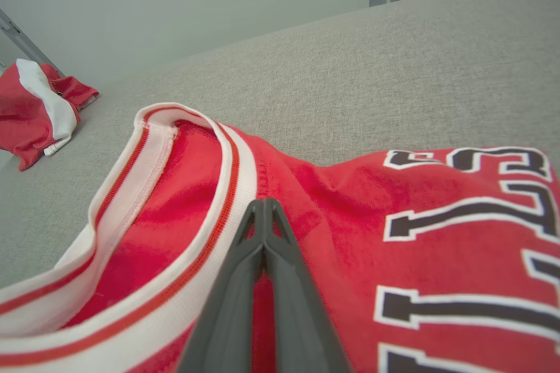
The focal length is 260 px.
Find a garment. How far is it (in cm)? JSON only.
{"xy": [25, 115], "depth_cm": 34.5}
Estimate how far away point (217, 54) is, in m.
0.34
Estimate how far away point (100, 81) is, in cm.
85.1
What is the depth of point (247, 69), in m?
0.27
